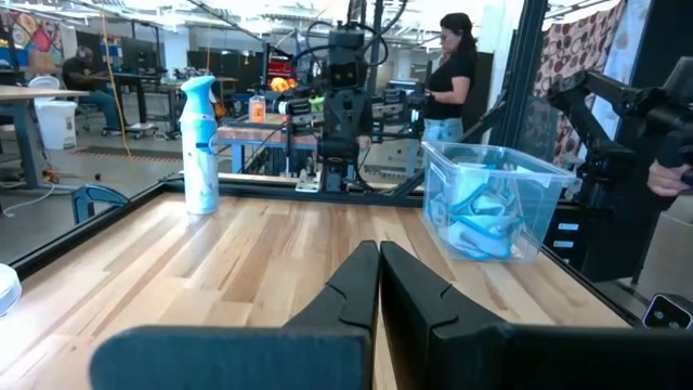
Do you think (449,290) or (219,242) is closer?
(449,290)

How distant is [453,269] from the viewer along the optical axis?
517 millimetres

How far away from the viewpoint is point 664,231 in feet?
8.11

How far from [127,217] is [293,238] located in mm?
302

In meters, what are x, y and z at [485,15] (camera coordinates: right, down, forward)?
(1.406, -1.882, 3.583)

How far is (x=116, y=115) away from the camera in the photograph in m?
4.80

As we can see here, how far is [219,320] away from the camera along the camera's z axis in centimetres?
37.2

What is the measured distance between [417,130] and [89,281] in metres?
1.79

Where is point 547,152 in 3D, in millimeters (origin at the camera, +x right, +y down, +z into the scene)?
(1834, -429, 3225)

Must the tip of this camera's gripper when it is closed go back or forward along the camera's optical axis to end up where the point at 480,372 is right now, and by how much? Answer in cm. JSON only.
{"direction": "back", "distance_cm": 6.5}

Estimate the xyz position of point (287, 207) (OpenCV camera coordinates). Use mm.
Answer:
(-125, 18, 713)

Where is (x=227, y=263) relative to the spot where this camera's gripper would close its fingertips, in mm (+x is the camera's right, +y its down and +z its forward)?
(-178, 72, 377)

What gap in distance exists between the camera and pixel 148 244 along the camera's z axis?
0.52 m

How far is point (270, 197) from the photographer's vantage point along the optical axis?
761mm

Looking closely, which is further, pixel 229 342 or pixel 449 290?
pixel 449 290

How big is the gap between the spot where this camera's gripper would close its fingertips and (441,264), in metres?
0.45

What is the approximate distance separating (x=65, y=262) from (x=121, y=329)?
18.7cm

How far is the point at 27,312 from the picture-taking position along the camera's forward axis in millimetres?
358

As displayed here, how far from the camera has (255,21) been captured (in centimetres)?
405.9

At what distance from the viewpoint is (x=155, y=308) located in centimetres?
38.2

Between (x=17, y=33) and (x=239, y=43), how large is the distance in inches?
94.00

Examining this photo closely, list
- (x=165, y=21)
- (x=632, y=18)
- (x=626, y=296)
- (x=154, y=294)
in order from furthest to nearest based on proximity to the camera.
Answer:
1. (x=165, y=21)
2. (x=626, y=296)
3. (x=632, y=18)
4. (x=154, y=294)

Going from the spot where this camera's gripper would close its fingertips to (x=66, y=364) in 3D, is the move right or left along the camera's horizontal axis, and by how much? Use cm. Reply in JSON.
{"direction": "left", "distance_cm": 25.4}

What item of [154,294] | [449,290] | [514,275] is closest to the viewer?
[449,290]

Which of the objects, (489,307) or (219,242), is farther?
(219,242)

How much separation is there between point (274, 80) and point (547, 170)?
300.8cm

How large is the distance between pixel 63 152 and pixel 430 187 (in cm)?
527.7
